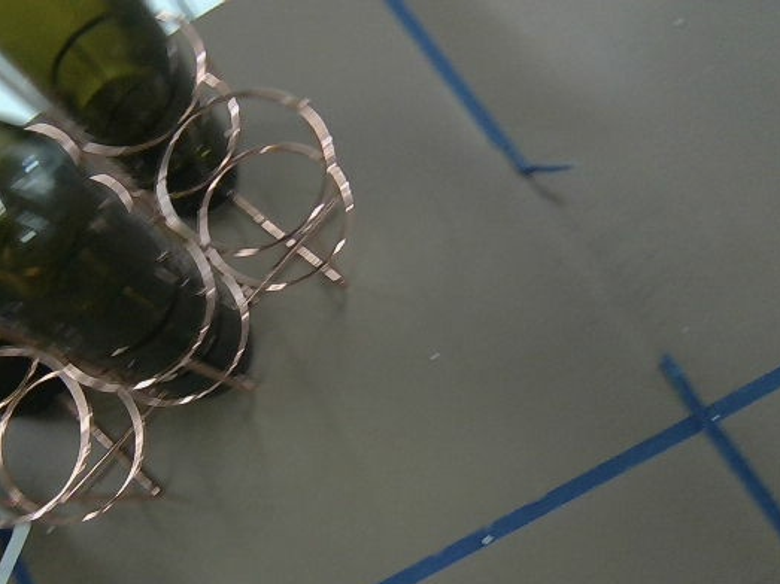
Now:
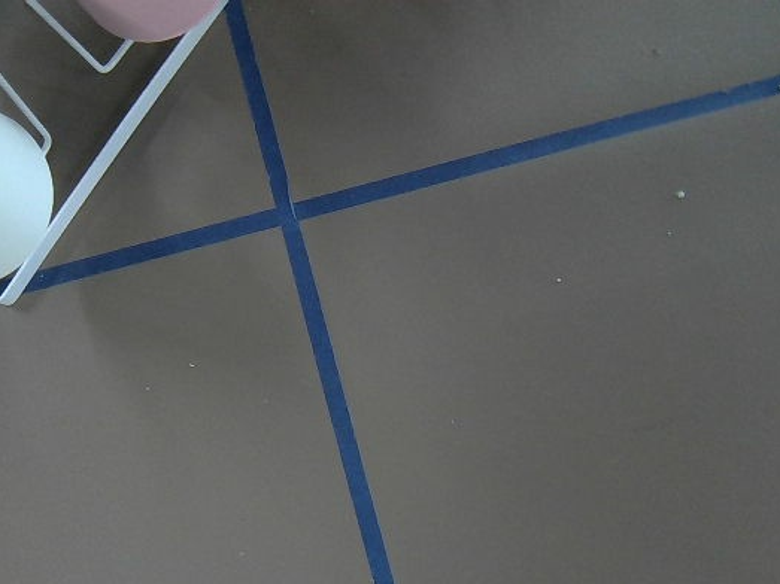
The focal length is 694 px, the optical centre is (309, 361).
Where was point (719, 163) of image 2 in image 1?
out of view
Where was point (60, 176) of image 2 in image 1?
out of view
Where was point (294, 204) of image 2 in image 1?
out of view
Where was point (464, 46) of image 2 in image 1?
[200, 568]
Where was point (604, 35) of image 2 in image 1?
[315, 530]
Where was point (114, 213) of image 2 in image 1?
out of view
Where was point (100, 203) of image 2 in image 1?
out of view
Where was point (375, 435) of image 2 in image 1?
out of view
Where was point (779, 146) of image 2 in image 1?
out of view
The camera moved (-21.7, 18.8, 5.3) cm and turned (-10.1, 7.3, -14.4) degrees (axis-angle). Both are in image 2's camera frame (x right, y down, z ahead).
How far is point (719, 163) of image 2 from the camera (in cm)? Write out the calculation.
Match in image 1: out of view, so can't triangulate
Depth ≈ 35.4 cm
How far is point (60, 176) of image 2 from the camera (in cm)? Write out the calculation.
Match in image 1: out of view, so can't triangulate
Depth ≈ 36.3 cm
